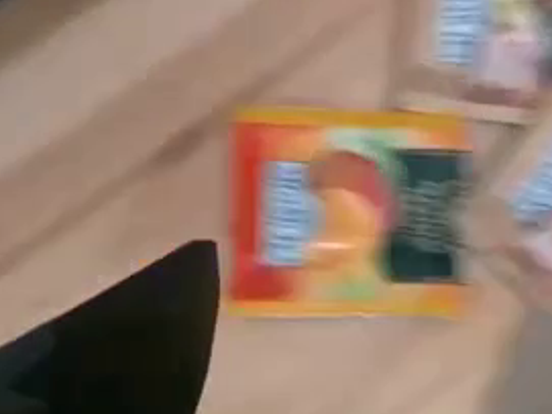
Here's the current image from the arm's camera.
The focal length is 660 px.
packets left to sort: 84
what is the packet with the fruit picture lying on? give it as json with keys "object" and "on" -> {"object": "packet with the fruit picture", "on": "wood-look surface"}
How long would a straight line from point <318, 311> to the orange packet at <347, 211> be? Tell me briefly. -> The orange packet at <347, 211> lies at a distance from point <318, 311> of about 3.3 cm.
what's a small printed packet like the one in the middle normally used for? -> it's normally used to hold a small portion of something and keep it sealed until it's needed.
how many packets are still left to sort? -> 84 packets left
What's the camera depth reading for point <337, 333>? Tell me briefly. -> Point <337, 333> lies at roughly 21.3 cm from the camera.
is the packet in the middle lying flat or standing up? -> it's lying flat with its printed side facing up.
